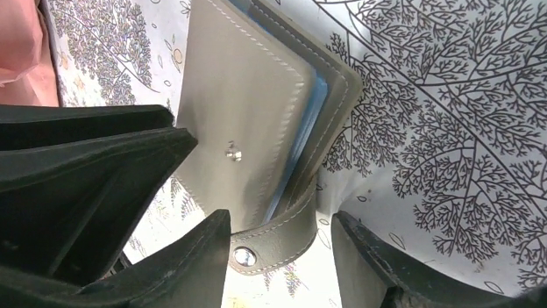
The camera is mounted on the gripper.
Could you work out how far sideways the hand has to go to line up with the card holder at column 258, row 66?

0.3 inches to the left

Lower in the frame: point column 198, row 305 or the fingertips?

Point column 198, row 305

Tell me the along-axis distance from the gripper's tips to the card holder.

Around 1.0 inches

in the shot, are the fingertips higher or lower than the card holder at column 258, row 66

Lower

